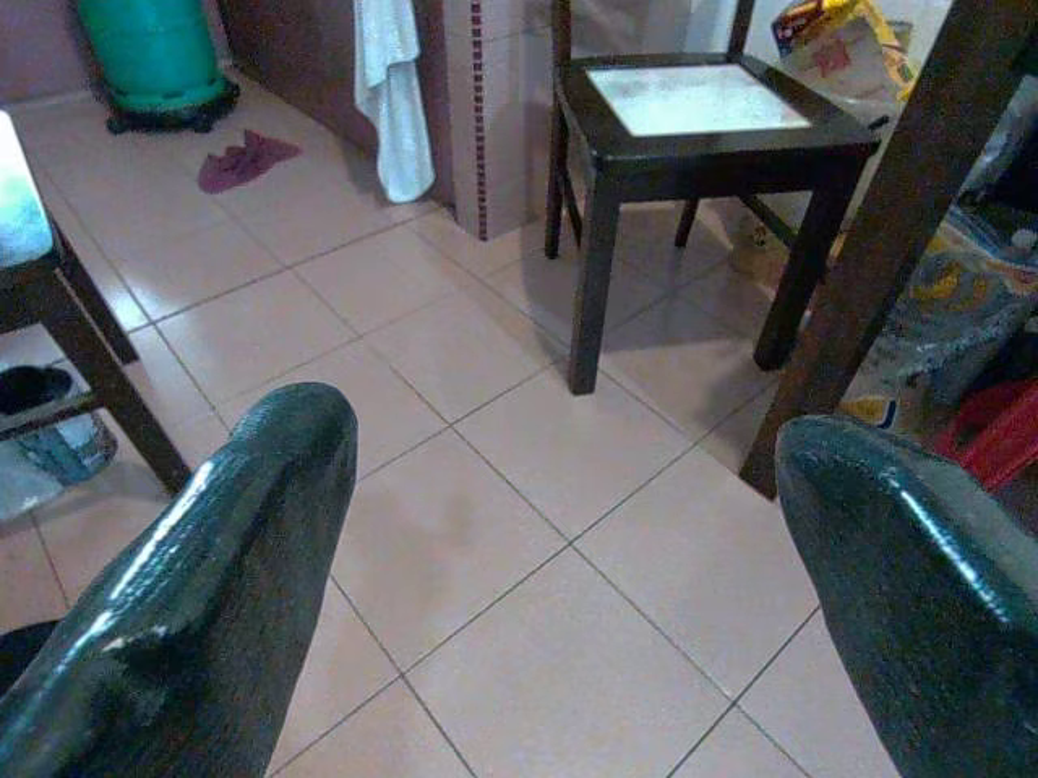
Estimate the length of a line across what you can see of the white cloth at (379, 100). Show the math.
Real span ≈ 12.7 cm
Opposite edges: (357, 103), (420, 96)
Span in the image = √((420 - 357)² + (103 - 96)²) = 63 px
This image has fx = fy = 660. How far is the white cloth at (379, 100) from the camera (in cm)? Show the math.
Distance = focal length · real span / span in the image = 660 · 12.7 / 63 = 133.0 cm
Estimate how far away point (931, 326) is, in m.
0.94
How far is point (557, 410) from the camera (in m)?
1.07
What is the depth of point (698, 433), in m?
1.04
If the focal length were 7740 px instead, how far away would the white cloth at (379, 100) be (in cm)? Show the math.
Distance = focal length · real span / span in the image = 7740 · 12.7 / 63 = 1560.3 cm
